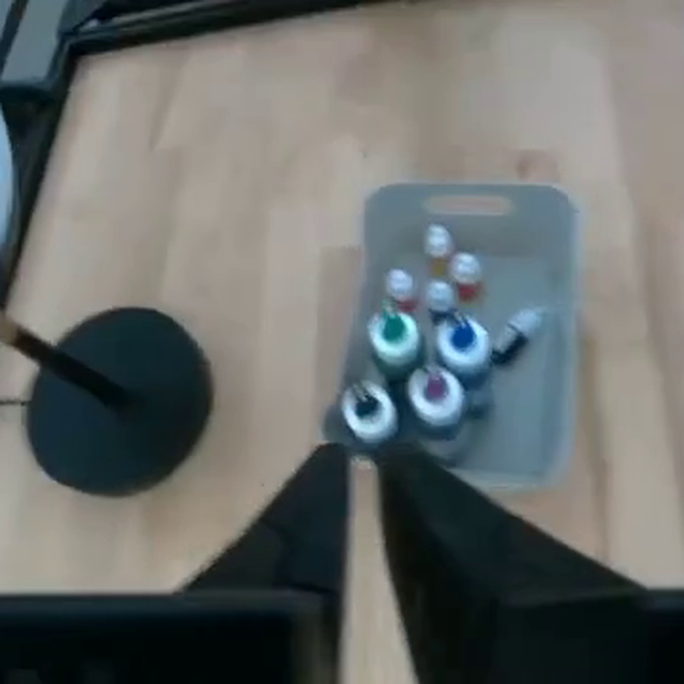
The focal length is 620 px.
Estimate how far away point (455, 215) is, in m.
0.424
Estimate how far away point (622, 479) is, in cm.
38.2
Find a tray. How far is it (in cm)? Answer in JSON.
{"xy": [508, 219], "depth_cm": 41.2}
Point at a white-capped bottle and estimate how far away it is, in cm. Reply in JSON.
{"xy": [367, 409], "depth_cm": 33.9}
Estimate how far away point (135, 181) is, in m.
0.584
